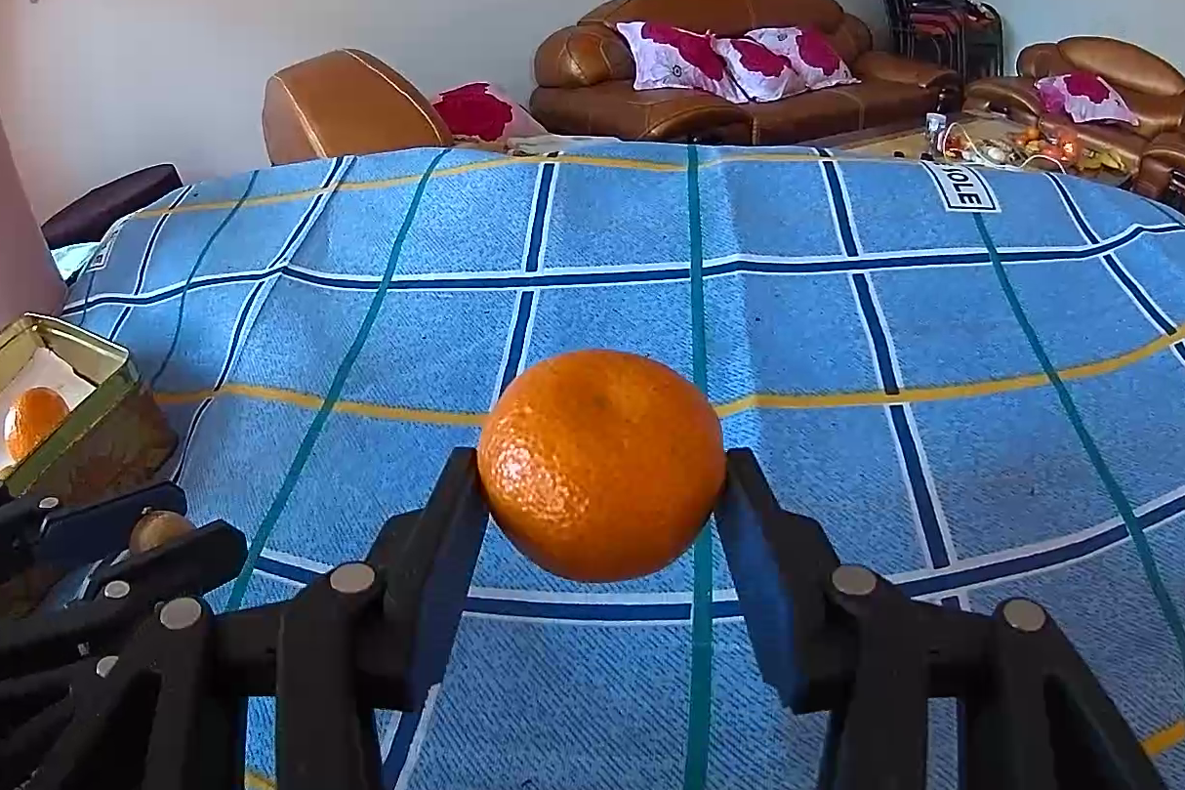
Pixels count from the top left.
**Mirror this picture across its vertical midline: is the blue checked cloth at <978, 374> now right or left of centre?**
left

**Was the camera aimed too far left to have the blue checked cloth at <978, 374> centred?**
yes

